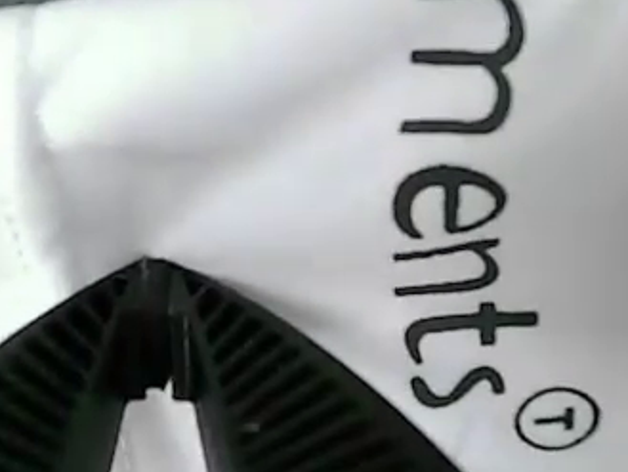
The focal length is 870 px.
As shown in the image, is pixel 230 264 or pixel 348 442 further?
pixel 230 264

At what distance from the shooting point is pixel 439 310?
12.7 cm

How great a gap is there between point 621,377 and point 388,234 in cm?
4.1

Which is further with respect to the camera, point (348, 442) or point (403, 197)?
point (403, 197)

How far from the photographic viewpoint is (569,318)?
13.0 cm

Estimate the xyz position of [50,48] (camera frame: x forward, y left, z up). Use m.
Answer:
(0.104, 0.033, 0.023)

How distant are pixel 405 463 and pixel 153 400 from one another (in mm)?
45

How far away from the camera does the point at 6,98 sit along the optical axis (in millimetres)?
105

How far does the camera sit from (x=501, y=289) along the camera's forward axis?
0.416 feet

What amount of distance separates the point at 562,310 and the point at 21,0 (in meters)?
0.085

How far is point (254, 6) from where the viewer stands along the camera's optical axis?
105 mm

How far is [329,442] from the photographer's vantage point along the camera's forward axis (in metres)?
0.095

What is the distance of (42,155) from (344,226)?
0.136ft

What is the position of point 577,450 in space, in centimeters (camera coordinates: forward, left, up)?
(13.8, -3.8, -3.1)

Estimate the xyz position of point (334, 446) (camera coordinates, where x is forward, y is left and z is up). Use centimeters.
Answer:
(9.5, -0.2, -2.2)

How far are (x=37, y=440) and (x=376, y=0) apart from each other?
64mm

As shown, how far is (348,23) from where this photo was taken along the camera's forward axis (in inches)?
4.21

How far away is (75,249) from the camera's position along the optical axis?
11.6 cm

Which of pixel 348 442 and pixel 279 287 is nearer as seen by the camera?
pixel 348 442

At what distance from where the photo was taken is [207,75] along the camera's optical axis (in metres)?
0.106
